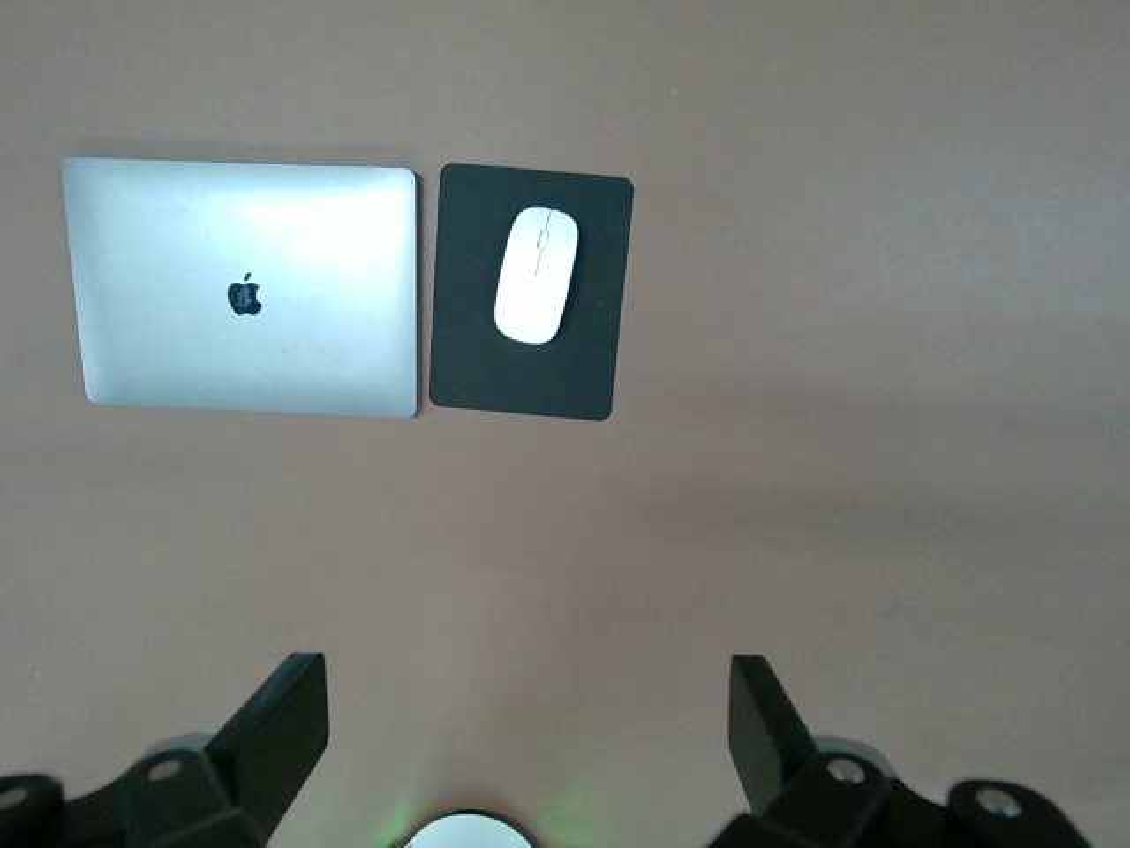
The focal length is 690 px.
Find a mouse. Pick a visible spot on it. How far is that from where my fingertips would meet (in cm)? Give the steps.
Where the fingertips would meet: at (527, 690), depth ≈ 16.4 cm
Mouse: at (539, 257), depth ≈ 56.7 cm
Forward = object depth − fingertip depth = 56.7 − 16.4 = 40.3 cm
Right of the fingertips ≈ -1.5 cm
Down from the fingertips ≈ -20.7 cm
Total distance = √(forward² + right² + down²) = √(40.3² + (-1.5)² + (-20.7)²) = 45.3 cm
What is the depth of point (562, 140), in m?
0.566
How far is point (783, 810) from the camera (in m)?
0.094
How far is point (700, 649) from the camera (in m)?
0.657
